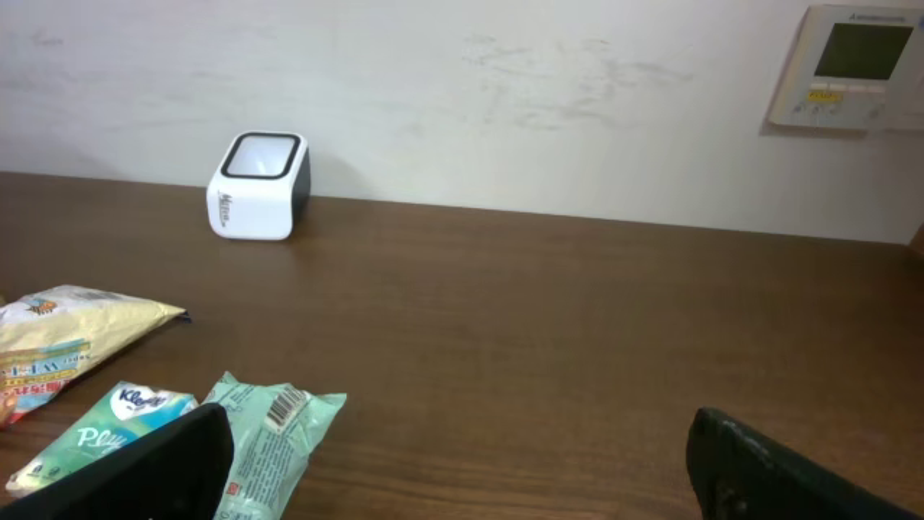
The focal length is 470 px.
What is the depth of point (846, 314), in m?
0.469
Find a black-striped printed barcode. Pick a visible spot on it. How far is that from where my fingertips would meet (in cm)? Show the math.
Where the fingertips would meet: at (456, 430), depth ≈ 9.5 cm
Black-striped printed barcode: at (290, 399), depth ≈ 27.0 cm
Forward = object depth - fingertip depth = 27.0 - 9.5 = 17.5 cm
Right of the fingertips ≈ -9.6 cm
Down from the fingertips ≈ 4.7 cm
Total distance = √(forward² + right² + down²) = √(17.5² + (-9.6)² + 4.7²) = 20.5 cm
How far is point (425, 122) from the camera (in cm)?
58.7
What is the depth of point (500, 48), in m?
0.538
